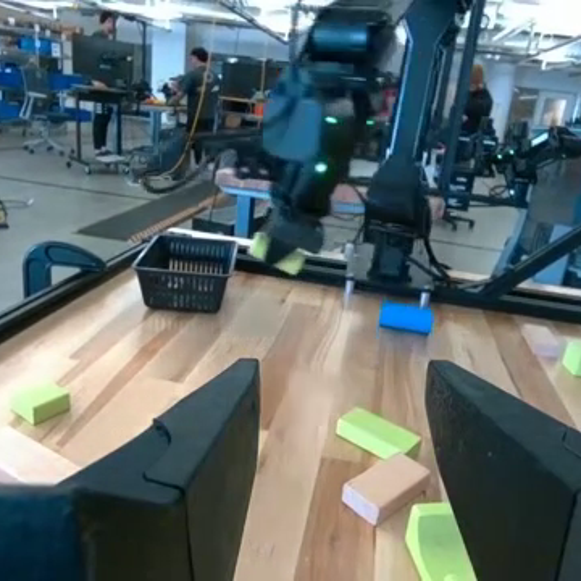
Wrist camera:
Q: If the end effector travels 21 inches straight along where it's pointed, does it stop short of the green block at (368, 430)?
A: no
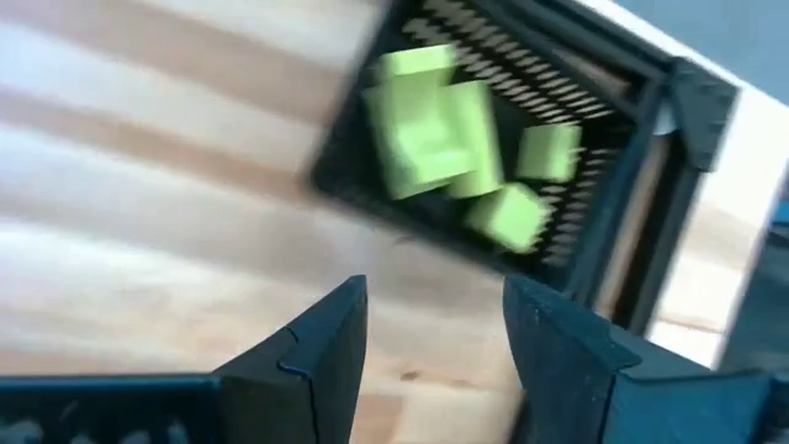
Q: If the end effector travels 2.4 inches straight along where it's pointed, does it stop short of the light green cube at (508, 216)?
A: yes
